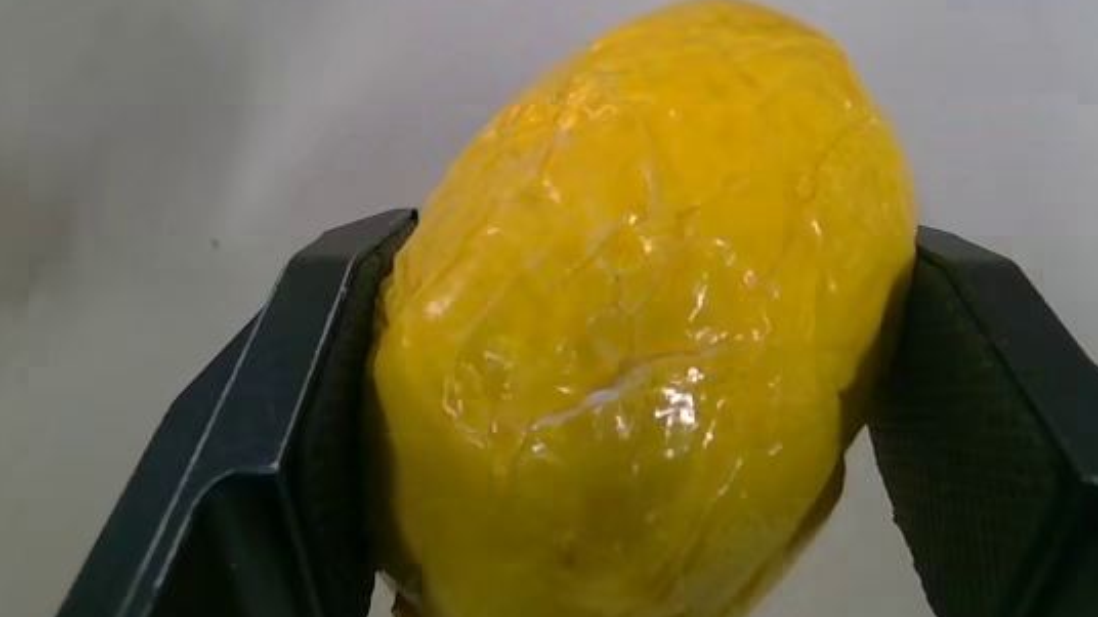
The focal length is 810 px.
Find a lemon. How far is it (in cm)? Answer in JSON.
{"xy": [642, 296], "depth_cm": 6.3}
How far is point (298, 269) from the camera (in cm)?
7.5
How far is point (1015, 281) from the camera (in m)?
0.072
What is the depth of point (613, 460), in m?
0.060
